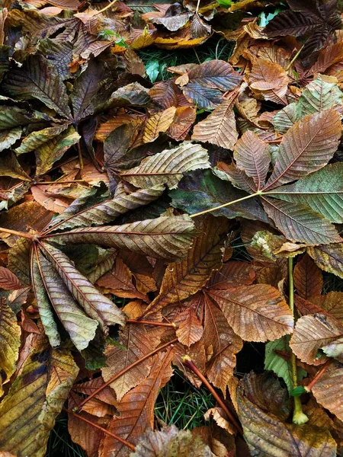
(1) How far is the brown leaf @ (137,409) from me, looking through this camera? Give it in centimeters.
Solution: 59.4
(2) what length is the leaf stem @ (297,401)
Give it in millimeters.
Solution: 148
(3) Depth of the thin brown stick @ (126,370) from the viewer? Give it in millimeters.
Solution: 616
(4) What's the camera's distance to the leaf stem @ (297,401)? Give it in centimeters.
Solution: 59.1
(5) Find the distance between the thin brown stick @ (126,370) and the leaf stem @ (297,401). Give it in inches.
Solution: 6.3
